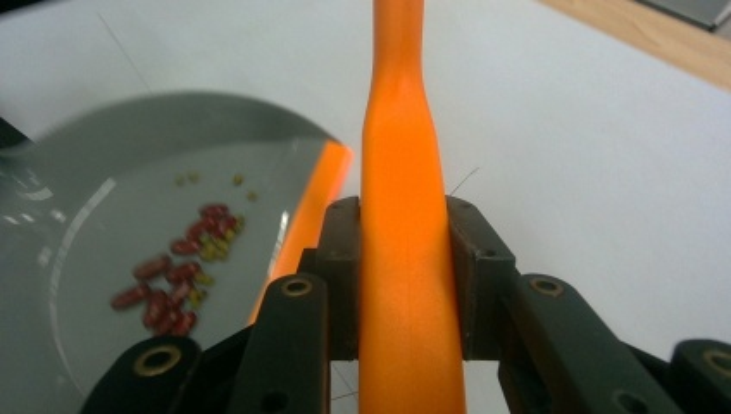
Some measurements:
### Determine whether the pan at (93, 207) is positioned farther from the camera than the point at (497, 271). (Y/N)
Y.

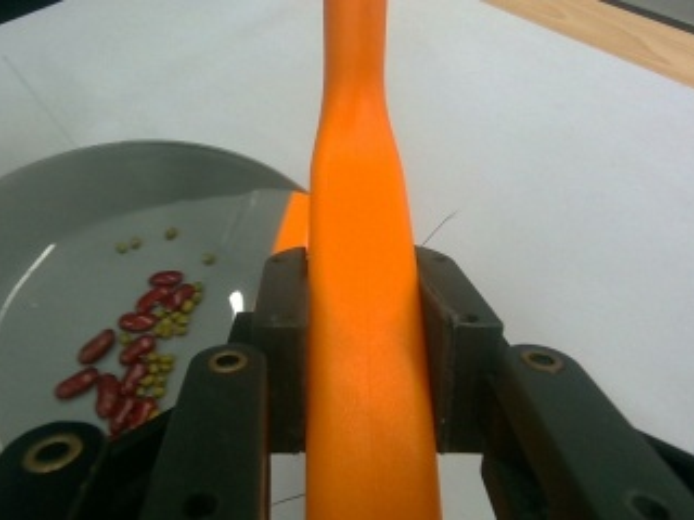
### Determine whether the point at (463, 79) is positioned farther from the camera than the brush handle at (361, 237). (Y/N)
Y.

